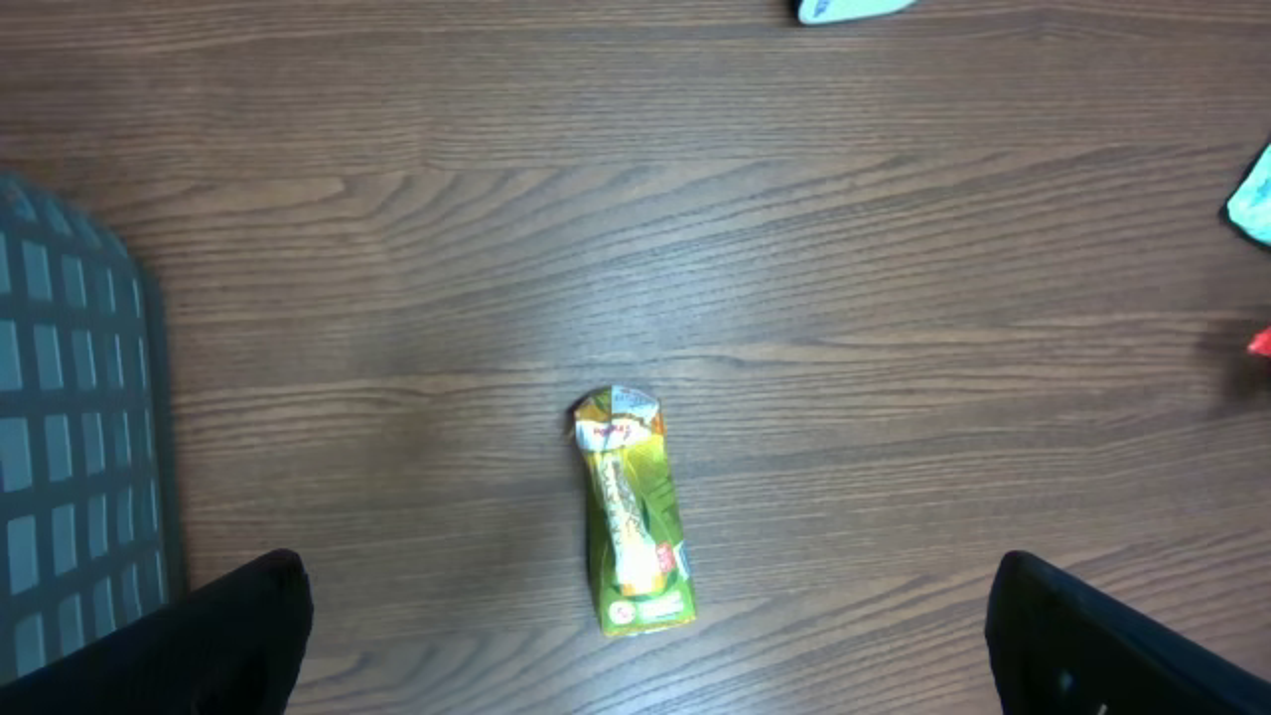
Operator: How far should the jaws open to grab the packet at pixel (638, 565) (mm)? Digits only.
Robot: 51
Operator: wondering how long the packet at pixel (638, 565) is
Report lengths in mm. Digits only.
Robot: 140
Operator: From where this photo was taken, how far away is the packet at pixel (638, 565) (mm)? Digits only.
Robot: 357
